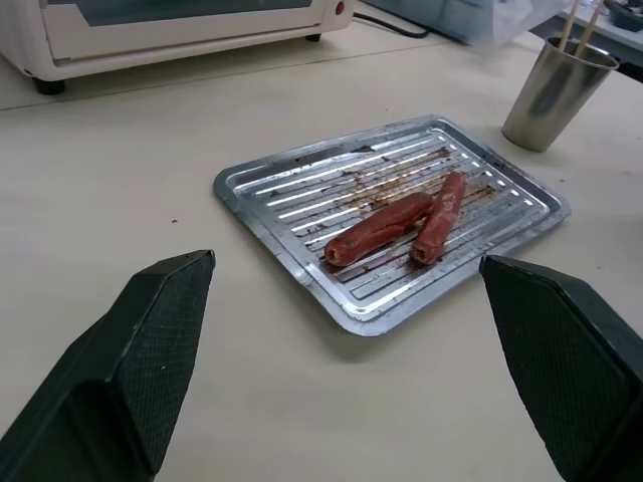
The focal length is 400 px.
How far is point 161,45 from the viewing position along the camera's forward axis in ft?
0.94

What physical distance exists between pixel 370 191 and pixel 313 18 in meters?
0.23

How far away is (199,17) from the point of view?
29.9 cm

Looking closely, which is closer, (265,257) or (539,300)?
(539,300)

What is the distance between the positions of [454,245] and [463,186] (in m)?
0.06

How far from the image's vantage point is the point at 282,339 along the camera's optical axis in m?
0.17

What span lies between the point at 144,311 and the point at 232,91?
0.30 metres

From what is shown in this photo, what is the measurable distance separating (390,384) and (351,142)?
0.19m

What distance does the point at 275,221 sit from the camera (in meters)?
0.22

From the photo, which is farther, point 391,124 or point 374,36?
point 374,36

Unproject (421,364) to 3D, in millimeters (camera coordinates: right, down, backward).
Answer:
(46, 56, -180)

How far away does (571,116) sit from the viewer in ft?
1.14

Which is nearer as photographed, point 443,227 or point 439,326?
point 439,326

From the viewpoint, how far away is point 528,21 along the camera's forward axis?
557 mm

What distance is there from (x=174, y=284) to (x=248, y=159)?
0.665ft

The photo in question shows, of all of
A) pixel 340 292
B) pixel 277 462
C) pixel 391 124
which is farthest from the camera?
pixel 391 124

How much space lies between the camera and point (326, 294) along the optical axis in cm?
18.8

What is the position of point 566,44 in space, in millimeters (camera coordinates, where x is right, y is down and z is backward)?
(221, -177, -349)

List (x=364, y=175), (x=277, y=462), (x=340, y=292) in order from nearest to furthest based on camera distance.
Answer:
(x=277, y=462) < (x=340, y=292) < (x=364, y=175)

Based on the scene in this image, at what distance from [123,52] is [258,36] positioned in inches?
4.88

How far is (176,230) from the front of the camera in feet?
0.68

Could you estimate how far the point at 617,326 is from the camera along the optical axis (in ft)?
0.21

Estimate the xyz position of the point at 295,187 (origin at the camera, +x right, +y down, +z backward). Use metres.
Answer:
(-0.015, -0.034, -0.249)
